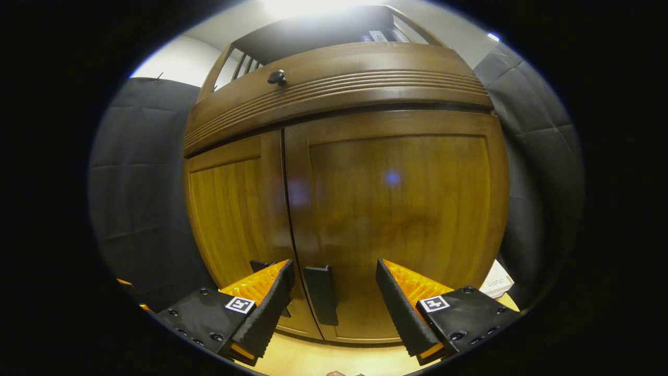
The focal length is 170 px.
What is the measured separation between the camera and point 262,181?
0.662 feet

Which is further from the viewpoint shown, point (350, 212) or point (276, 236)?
point (276, 236)

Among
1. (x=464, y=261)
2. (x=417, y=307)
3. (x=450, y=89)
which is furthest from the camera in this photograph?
(x=464, y=261)

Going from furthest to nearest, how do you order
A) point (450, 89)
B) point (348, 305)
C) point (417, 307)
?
point (348, 305) → point (450, 89) → point (417, 307)

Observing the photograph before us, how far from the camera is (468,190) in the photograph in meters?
0.143

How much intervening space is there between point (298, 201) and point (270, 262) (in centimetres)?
12.2

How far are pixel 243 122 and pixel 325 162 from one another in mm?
146

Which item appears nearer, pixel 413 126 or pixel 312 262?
pixel 413 126

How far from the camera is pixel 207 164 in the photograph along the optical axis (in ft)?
0.726

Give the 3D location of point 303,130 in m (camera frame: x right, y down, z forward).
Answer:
(-0.036, -0.081, 0.180)

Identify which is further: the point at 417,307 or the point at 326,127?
the point at 326,127

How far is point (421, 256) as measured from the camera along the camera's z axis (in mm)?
166

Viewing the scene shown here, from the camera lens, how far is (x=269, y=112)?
0.187 meters

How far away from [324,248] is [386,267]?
0.290 ft

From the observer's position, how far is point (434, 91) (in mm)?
135

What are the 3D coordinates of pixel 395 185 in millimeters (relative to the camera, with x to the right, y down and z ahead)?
(62, -8, 164)

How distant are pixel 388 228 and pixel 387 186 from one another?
53 millimetres

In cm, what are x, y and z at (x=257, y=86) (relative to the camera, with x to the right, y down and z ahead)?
(-12.1, -18.6, 19.0)

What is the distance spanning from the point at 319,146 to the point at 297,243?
0.137m

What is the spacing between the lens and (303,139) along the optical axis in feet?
0.595

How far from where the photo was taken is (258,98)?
0.626 ft

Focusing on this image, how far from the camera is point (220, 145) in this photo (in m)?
0.221

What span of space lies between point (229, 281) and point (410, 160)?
0.416 metres
